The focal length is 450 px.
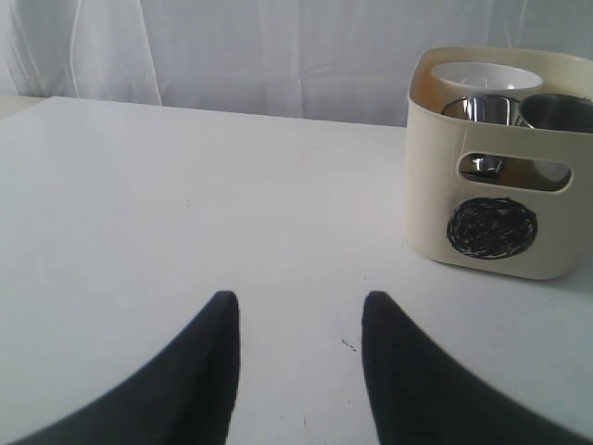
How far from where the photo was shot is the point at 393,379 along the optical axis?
9.2 cm

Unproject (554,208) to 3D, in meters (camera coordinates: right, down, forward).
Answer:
(0.223, 0.005, 0.395)

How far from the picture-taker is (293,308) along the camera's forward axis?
39.7 cm

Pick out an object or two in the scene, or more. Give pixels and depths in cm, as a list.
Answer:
- circle bin [500, 167]: 47.9 cm
- white bowl [486, 78]: 58.7 cm

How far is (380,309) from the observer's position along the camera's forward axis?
10.5 centimetres

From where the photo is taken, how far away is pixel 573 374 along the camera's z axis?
0.341 metres

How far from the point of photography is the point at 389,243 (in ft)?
1.580

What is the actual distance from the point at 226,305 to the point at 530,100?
472 mm

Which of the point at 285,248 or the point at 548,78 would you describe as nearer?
the point at 285,248

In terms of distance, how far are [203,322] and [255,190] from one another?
1.578 feet

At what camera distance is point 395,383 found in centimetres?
9.2

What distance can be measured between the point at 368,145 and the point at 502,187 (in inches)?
12.56

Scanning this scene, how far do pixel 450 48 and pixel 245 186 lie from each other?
0.329m

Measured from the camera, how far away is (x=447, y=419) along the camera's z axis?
0.223 feet

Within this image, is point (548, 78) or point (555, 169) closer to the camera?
point (555, 169)

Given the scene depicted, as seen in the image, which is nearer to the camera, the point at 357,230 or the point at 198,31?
the point at 357,230

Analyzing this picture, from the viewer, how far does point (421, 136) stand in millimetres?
418

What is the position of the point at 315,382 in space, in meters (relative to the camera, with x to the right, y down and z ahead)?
(0.015, 0.129, 0.328)
